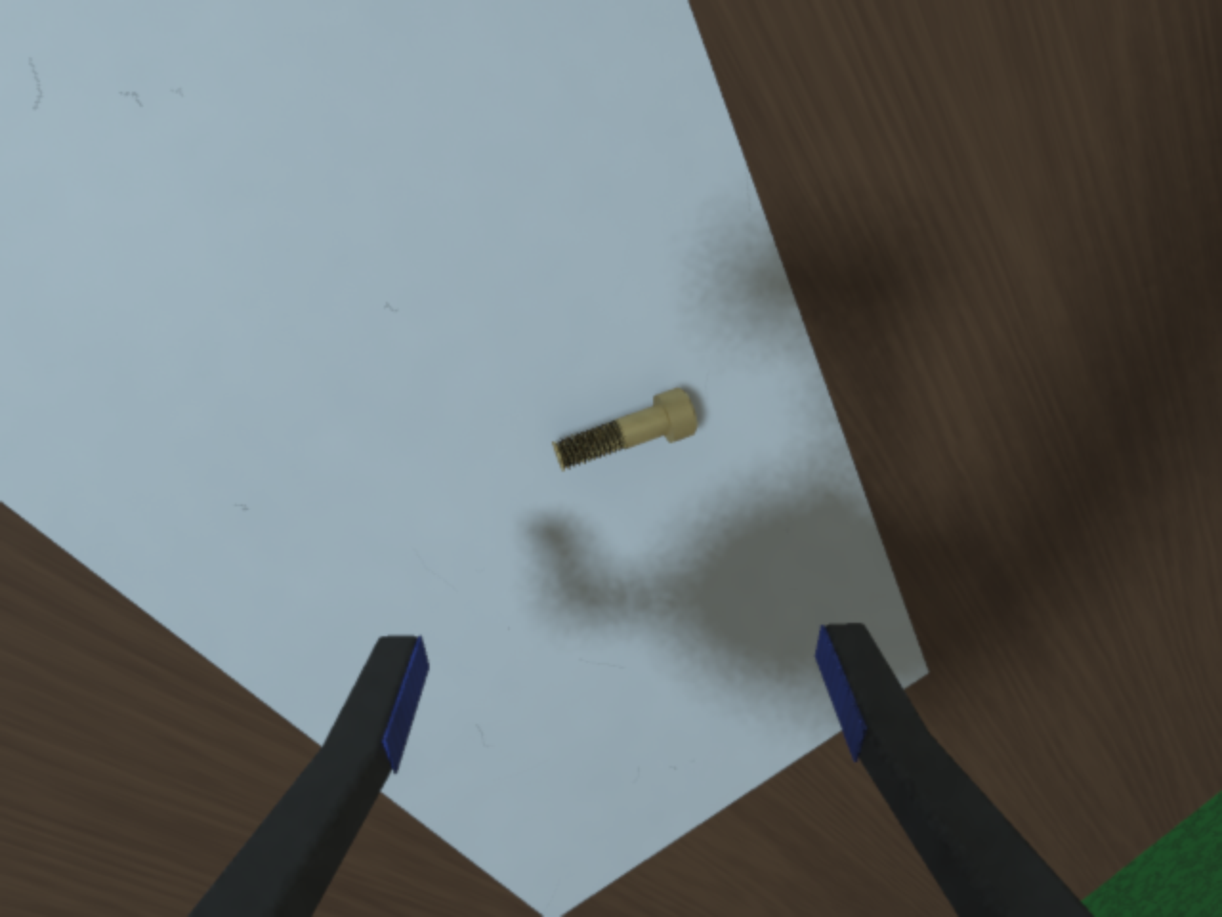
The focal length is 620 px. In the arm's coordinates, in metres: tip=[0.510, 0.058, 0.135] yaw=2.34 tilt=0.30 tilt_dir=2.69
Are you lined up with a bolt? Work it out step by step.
Bolt: at (631, 430)
Going straight down, the gripper lands at: (547, 482)
Offset right in the image ≈ 0.024 m
Offset up in the image ≈ 0.019 m
Image right, in the arm's axes = (cos(yaw), sin(yaw)) = (cos(2.34), sin(2.34)) = (-0.696, 0.718)
Image up, in the arm's axes = (-sin(yaw), cos(yaw)) = (-0.718, -0.696)
Move = offset right × image right + offset up × image up = 0.024 × (-0.696, 0.718) + 0.019 × (-0.718, -0.696) = (-0.030, 0.004) m
New position = tip + move = (0.510, 0.058) + (-0.030, 0.004) = (0.480, 0.062) m
Length of the move = √((-0.030)² + 0.004²) = 0.030 m
Lined up (within 0.02 m)? 0.030 ≥ 0.02, so no
